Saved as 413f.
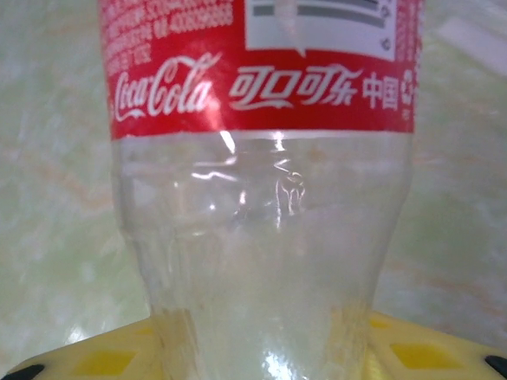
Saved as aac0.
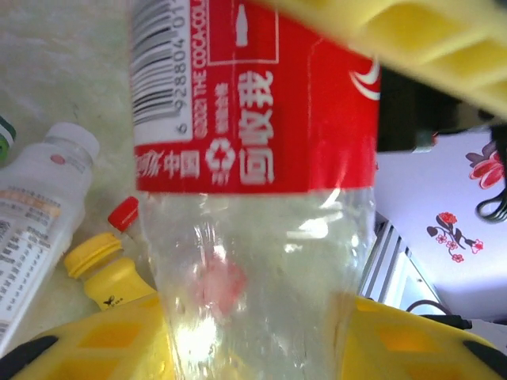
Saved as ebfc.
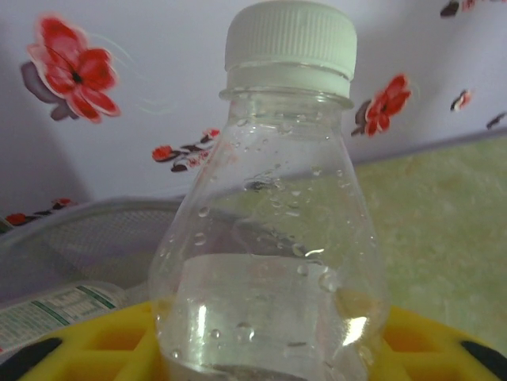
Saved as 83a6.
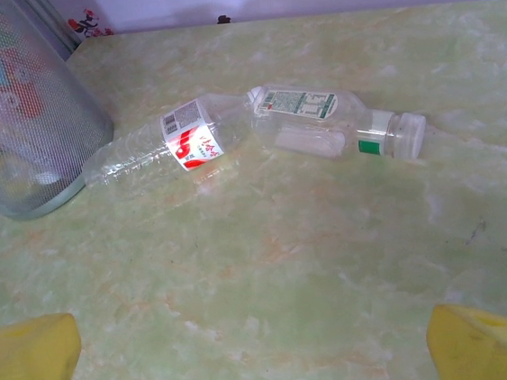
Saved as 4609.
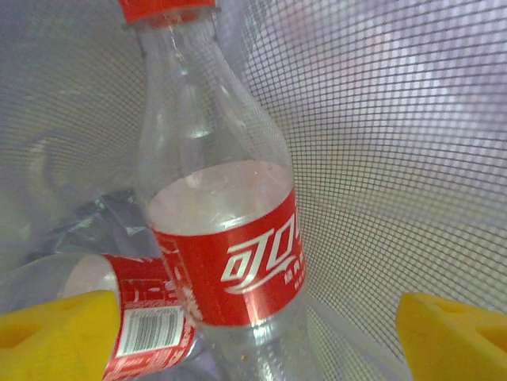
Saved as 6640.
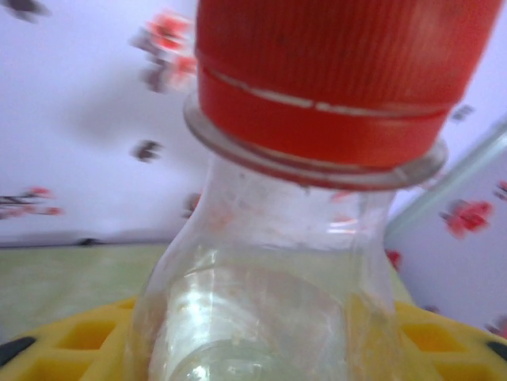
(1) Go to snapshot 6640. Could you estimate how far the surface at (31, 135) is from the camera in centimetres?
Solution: 37.5
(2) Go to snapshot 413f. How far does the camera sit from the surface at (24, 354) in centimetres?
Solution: 24.6
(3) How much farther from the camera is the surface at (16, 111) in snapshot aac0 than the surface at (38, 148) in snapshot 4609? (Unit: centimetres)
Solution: 11.6
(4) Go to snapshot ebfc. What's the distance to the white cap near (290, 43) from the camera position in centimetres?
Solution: 7.0
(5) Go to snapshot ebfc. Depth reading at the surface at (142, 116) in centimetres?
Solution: 37.6
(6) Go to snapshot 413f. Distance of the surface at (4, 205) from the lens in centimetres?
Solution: 29.1
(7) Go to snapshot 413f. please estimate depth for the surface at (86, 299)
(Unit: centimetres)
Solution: 25.6
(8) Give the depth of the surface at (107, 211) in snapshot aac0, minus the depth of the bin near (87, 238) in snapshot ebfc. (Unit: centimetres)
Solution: 9.7
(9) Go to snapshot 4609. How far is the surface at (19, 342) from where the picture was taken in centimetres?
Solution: 6.7
